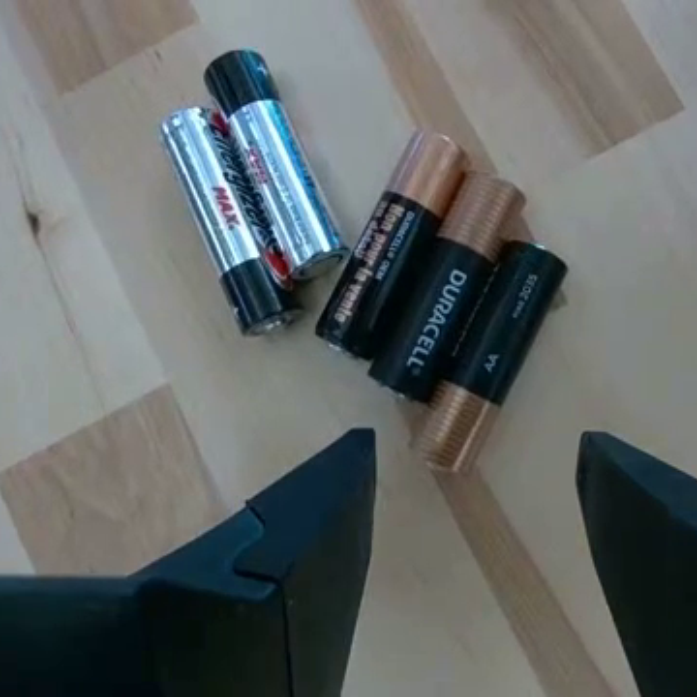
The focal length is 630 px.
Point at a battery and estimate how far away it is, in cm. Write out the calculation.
Position in the image: (223, 206)
Opposite edges: (183, 108), (275, 328)
Size in pixels = √((275 - 183)² + (328 - 108)²) = 238 px
True size ≈ 5.0 cm
Distance from the camera = focal length × true size / size in pixels = 630 × 5.0 / 238 = 13.2 cm
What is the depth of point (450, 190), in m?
0.129
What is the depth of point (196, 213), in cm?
13.1
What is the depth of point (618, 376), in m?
0.135
